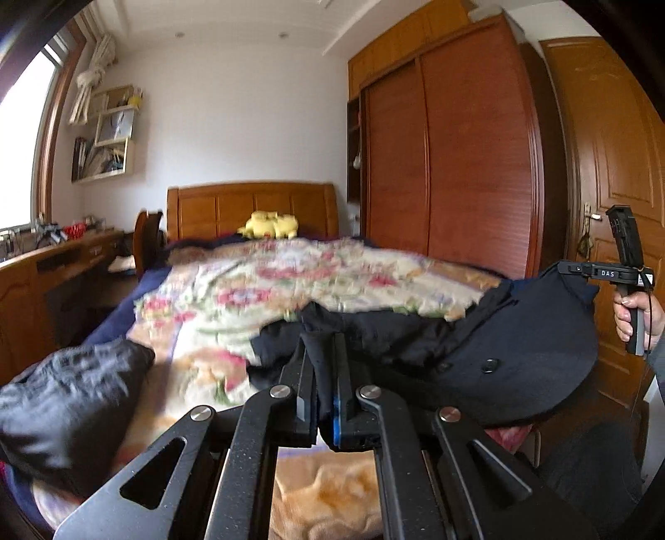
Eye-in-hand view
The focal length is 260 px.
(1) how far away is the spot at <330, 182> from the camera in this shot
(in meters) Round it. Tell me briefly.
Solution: I'd say 2.2 m.
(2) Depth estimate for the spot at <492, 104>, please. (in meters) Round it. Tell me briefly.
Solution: It's 0.8 m away.
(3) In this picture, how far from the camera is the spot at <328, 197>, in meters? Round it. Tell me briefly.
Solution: I'd say 2.1 m.
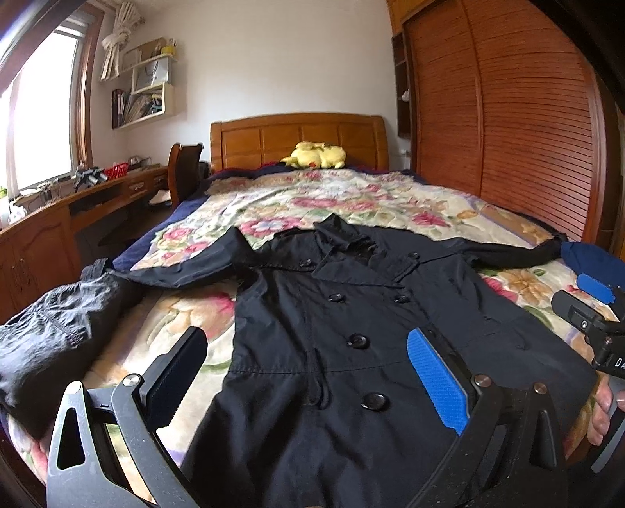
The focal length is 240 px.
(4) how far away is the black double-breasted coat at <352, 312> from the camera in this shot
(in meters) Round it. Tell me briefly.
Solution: I'd say 0.3 m.
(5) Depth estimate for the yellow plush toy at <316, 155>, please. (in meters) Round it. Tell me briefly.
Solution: It's 1.5 m away.
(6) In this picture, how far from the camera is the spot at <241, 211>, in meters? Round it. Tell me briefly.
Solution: I'd say 0.9 m.
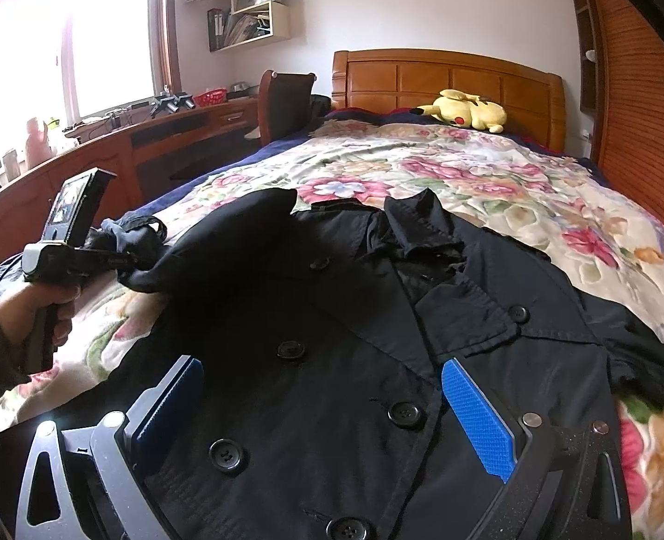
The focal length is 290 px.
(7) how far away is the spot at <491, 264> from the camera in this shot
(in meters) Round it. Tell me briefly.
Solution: I'd say 0.3 m.
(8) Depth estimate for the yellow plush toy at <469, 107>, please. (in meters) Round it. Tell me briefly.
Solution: It's 1.1 m away.
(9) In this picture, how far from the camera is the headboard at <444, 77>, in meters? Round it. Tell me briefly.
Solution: I'd say 1.2 m.
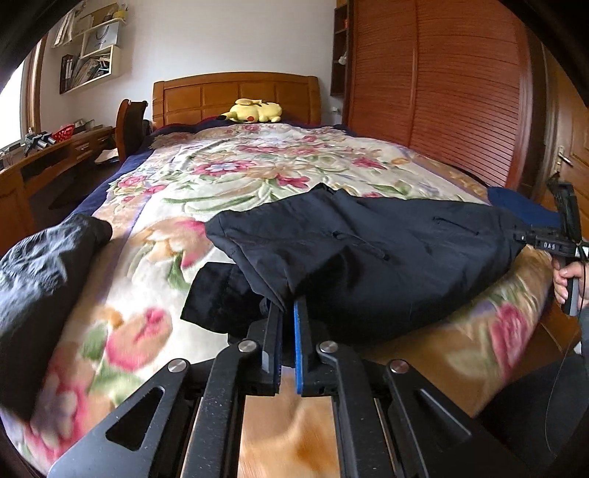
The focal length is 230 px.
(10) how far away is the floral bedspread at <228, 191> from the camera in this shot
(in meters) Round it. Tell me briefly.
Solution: I'd say 0.5 m.
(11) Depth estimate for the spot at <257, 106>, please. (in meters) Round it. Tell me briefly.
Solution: It's 1.4 m away.
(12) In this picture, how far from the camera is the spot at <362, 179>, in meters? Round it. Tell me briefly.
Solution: I'd say 0.6 m.
